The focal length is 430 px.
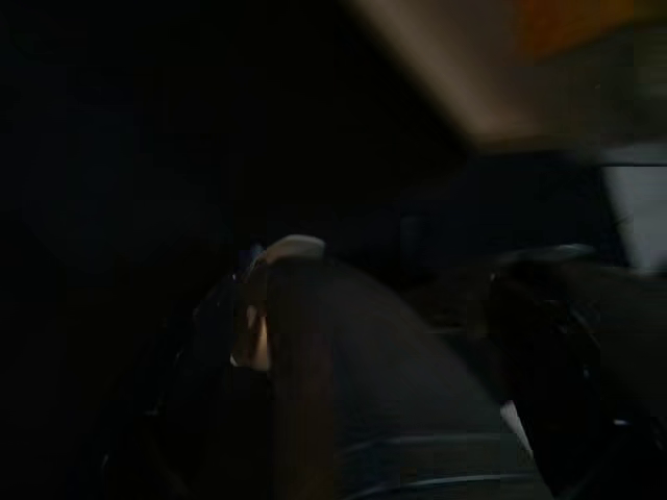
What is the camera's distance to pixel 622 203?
84.4cm

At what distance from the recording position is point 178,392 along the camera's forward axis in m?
0.07

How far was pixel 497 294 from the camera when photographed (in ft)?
0.37

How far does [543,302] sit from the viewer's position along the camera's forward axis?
93 millimetres

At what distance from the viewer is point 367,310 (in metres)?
0.18

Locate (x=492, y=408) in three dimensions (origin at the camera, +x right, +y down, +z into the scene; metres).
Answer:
(0.038, 0.040, 0.105)

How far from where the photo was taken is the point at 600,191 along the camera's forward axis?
83.2 cm

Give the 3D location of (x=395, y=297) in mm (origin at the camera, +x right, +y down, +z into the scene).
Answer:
(24, 20, 178)

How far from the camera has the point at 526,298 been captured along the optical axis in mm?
98

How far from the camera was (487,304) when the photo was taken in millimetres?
120

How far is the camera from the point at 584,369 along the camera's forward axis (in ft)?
0.25

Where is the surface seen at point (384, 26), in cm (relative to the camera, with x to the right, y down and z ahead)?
(6.7, -32.5, 61.7)
